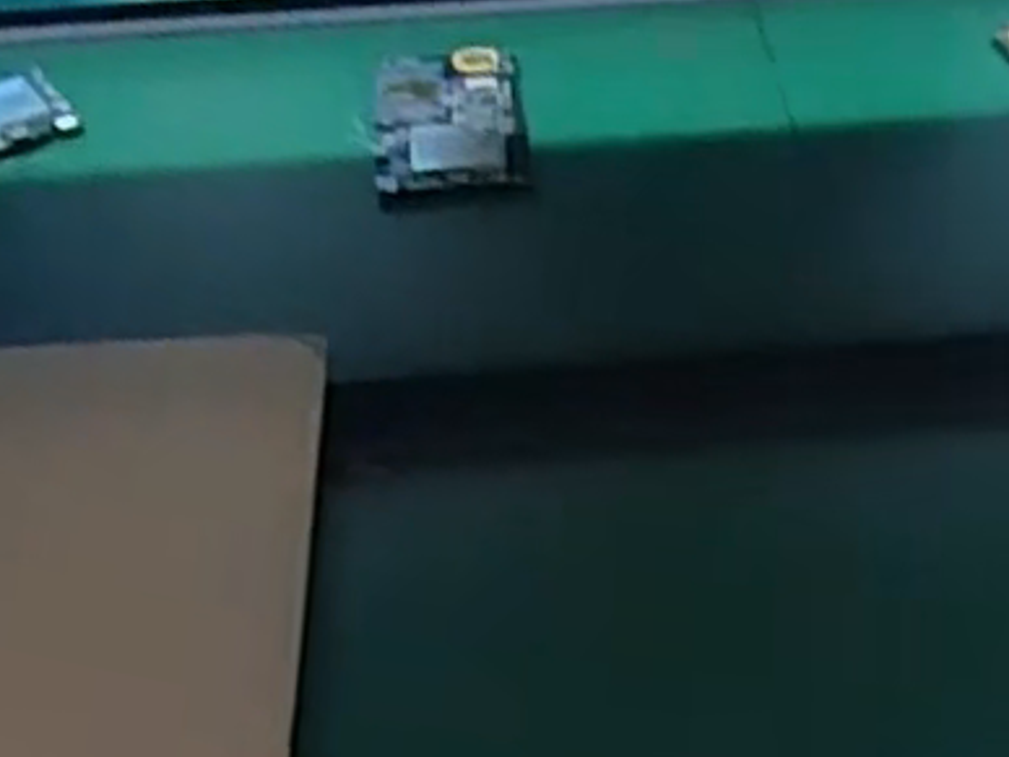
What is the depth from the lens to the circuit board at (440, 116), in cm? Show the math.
Opposite edges: (452, 49), (451, 195)
Actual span parallel to the image plane ≈ 6.4 cm
Span in pixels = √((452 - 451)² + (195 - 49)²) = 146 px
Focal length ≈ 1610 px
Depth = focal length · actual span / span in pixels = 1610 · 6.4 / 146 = 70.6 cm
